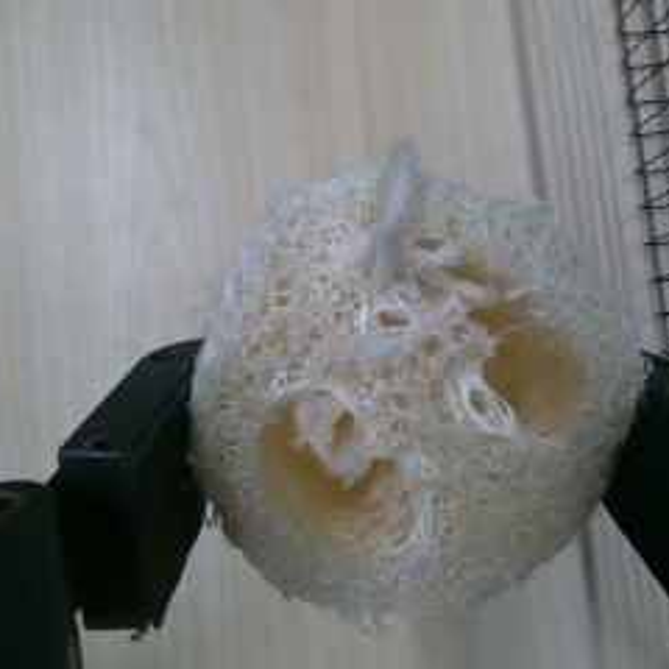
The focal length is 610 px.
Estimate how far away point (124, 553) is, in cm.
6.8
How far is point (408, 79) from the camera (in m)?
0.222
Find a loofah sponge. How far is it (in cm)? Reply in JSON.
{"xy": [413, 394], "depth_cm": 6.6}
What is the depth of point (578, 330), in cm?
6.5
